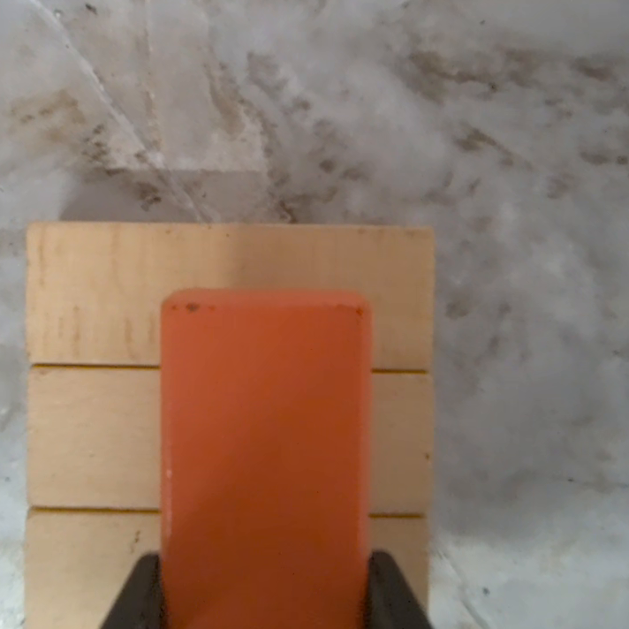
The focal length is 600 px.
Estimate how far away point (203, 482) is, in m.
0.09
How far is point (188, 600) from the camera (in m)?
0.09
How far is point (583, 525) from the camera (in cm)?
12.3
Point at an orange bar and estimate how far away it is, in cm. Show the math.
Location: (263, 355)
Endpoints: (161, 514), (368, 517)
Apparent size = √((368 - 161)² + (517 - 514)²) = 207 px
Real size ≈ 2.9 cm
Distance = focal length × real size / apparent size = 600 × 2.9 / 207 = 8.4 cm
